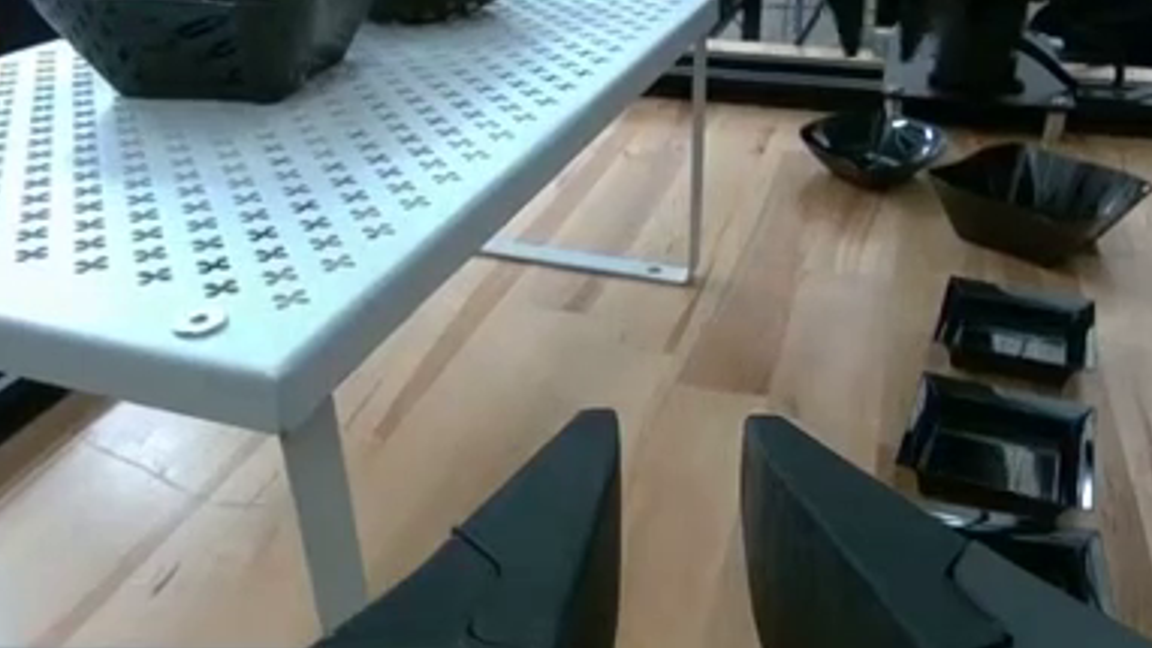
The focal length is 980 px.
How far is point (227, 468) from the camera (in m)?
0.359
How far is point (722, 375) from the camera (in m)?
0.410
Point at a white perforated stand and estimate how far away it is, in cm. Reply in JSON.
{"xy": [164, 254], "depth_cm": 20.2}
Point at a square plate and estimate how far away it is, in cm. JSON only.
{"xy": [996, 450], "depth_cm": 35.6}
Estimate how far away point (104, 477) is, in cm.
35.5
